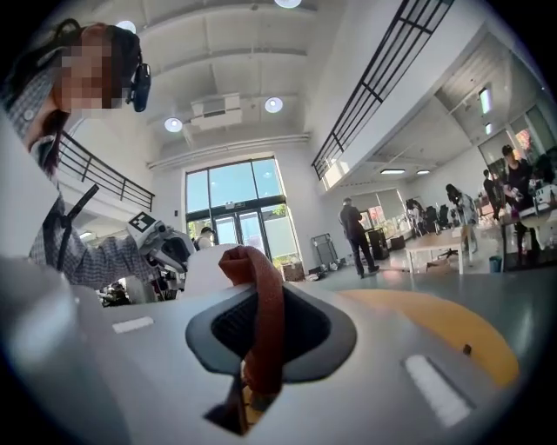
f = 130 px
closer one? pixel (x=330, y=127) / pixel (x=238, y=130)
pixel (x=330, y=127)
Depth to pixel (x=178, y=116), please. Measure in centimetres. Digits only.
273
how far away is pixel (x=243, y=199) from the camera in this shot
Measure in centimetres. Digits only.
407
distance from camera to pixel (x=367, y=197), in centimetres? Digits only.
415
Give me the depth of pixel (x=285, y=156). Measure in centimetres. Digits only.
426
